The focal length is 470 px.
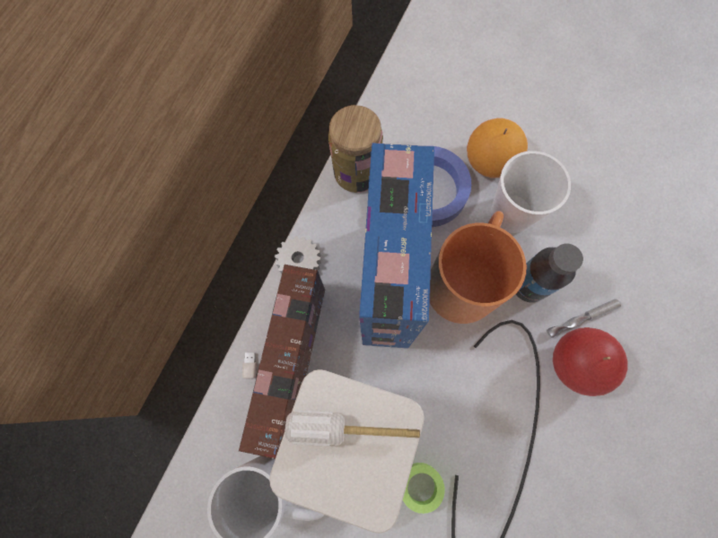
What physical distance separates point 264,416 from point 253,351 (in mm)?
124

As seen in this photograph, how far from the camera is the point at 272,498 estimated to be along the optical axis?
1.717ft

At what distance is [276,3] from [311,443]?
996 millimetres

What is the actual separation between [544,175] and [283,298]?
0.340 m

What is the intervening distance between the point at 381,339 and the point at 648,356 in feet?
1.079

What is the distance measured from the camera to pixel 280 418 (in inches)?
18.14

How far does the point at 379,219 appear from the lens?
397 mm

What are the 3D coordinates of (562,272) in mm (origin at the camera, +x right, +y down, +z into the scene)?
(207, 3, 477)

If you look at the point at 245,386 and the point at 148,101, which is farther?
the point at 148,101

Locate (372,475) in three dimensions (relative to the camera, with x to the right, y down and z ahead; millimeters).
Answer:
(11, 159, 359)

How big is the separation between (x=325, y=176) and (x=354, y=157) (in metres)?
0.106

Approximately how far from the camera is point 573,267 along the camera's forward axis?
1.550 feet

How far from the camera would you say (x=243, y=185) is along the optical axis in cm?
124.2

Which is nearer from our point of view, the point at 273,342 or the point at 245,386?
the point at 273,342

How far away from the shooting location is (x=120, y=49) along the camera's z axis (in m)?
0.678

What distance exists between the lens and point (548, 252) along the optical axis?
498 millimetres

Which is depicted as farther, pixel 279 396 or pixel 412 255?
pixel 279 396

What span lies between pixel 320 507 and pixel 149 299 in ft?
2.660

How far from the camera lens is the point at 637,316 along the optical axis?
574mm

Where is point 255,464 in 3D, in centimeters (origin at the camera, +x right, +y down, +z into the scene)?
(-9.9, 18.7, 44.6)

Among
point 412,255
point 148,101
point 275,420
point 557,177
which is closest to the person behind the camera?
point 412,255

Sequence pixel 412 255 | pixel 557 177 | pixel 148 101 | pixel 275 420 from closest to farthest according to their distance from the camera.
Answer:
pixel 412 255 → pixel 275 420 → pixel 557 177 → pixel 148 101

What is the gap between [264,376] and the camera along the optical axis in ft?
1.549
